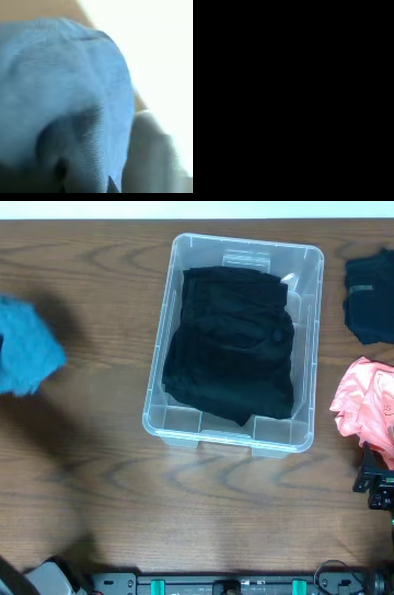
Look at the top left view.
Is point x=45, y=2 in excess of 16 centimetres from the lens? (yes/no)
yes

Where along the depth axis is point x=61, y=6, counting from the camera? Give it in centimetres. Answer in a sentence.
The distance from the camera to point x=61, y=6 is 38.1 centimetres.

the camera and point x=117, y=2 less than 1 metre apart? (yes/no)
yes

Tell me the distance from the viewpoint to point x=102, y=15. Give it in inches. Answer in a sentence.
Along the camera's viewing axis, point x=102, y=15 is 19.9 inches out.

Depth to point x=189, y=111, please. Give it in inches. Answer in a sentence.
Point x=189, y=111 appears at a camera distance of 29.8 inches.

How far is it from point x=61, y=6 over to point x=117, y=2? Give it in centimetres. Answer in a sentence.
The Euclidean distance from point x=61, y=6 to point x=117, y=2 measures 14.4 centimetres.

